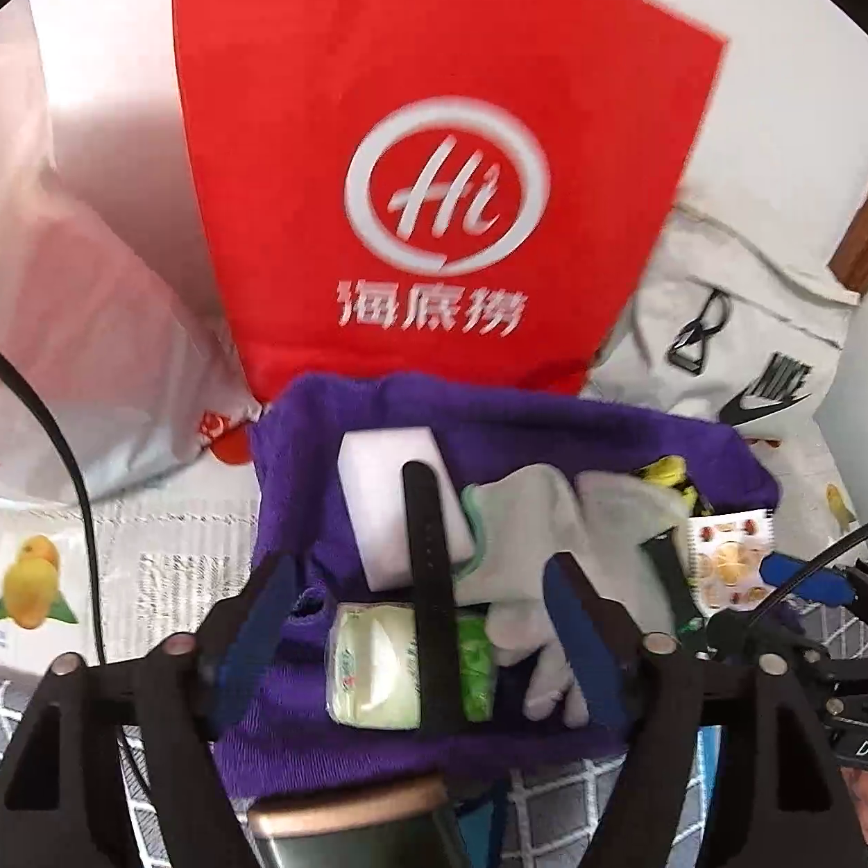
Were the green tissue pack and the fruit-print notebook swapped, would the camera then see the fruit-print notebook to the right or left of the green tissue pack? Left.
If I tell you to grab whichever is farther right in the image, which do you take, the grey-white glove or the green tissue pack? The grey-white glove.
If you stuck a marker halfway between the fruit-print notebook and the white sponge block at (x=384, y=479), which side of the marker would the white sponge block at (x=384, y=479) be on, right or left? Left.
